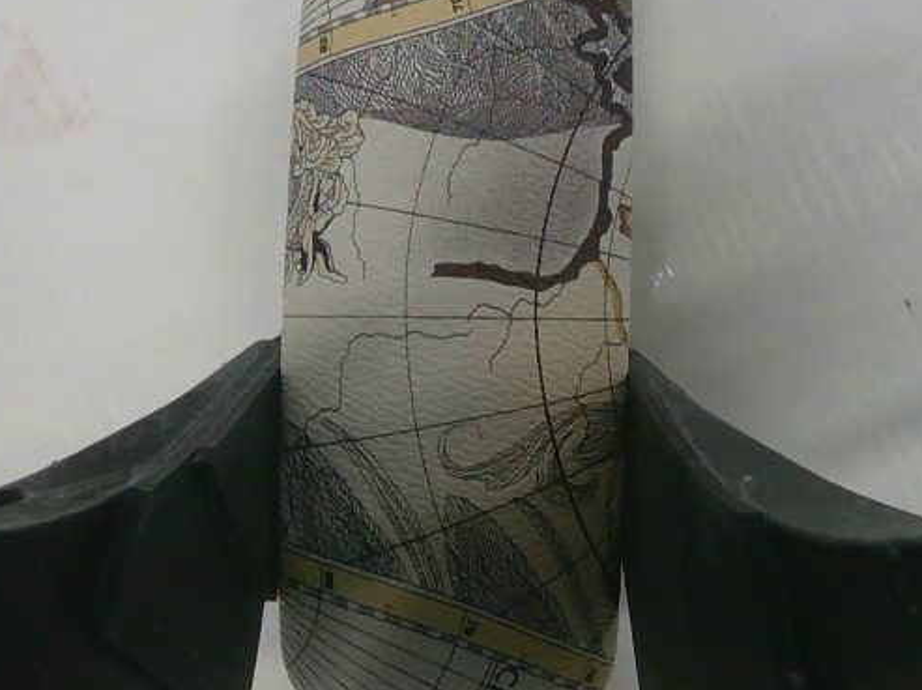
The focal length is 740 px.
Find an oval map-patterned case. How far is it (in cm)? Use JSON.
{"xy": [459, 202], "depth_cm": 11.7}
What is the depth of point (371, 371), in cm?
11.7
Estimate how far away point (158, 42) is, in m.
0.164
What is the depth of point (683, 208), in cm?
14.9
